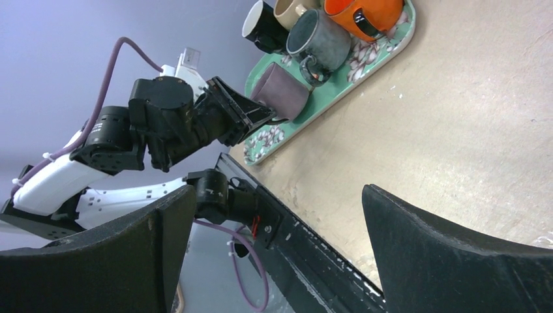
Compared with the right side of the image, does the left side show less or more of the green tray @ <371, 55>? less
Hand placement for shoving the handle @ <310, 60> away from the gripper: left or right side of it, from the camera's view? left
